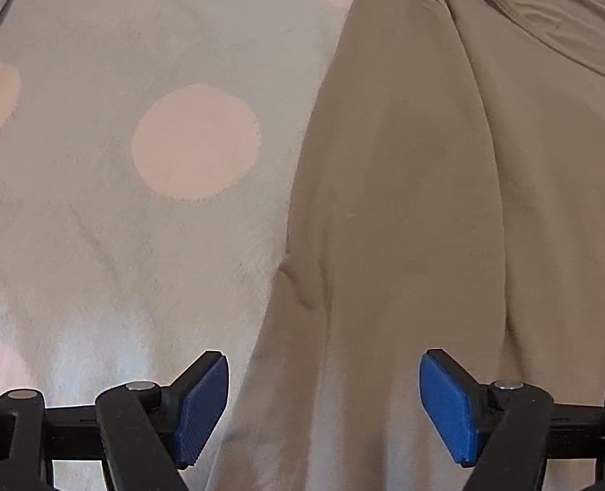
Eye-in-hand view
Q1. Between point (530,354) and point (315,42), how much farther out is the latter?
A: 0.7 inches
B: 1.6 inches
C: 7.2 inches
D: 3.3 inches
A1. D

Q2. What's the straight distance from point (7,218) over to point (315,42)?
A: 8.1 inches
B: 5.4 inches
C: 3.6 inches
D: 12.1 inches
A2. A

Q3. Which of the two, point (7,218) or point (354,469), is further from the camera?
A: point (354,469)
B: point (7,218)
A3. B

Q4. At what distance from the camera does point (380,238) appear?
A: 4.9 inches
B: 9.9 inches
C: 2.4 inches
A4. B

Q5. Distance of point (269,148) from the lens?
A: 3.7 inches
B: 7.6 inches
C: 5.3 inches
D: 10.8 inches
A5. D

